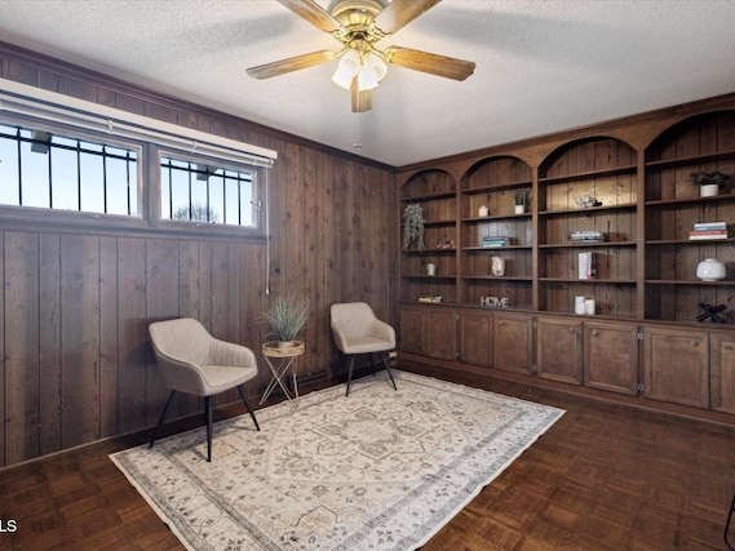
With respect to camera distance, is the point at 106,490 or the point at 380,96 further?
the point at 380,96

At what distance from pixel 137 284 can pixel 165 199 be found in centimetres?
71

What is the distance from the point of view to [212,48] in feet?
7.55

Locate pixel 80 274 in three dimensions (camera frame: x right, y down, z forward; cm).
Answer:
(-191, -1, 254)

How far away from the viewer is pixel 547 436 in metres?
2.75

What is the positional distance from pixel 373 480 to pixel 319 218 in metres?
2.69

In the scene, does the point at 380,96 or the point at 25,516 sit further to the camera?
the point at 380,96

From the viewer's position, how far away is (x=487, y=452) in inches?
98.1

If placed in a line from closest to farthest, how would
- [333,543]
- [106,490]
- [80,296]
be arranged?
[333,543] → [106,490] → [80,296]

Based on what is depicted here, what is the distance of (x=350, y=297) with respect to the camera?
447 centimetres

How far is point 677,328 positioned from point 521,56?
98.2 inches

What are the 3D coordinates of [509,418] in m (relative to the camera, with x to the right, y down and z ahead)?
(1.11, 1.12, 3.04)

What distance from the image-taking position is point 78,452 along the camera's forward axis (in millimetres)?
2479

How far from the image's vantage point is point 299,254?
12.8 feet

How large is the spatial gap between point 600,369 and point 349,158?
332 centimetres

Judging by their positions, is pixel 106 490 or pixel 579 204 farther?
pixel 579 204

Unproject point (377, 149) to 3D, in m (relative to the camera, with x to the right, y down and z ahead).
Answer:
(0.11, -1.41, 4.31)

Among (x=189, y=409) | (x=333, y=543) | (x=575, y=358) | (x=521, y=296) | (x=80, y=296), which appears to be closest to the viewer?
(x=333, y=543)

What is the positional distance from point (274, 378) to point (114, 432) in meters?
1.30

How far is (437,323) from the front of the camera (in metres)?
4.65

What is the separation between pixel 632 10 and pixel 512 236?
267 cm

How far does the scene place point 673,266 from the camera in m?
3.49

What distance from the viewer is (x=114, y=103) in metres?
2.67
